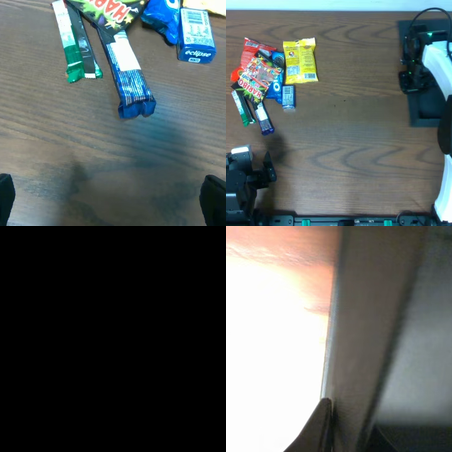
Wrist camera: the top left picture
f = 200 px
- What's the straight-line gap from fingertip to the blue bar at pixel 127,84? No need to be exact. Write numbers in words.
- one hundred twenty-three millimetres
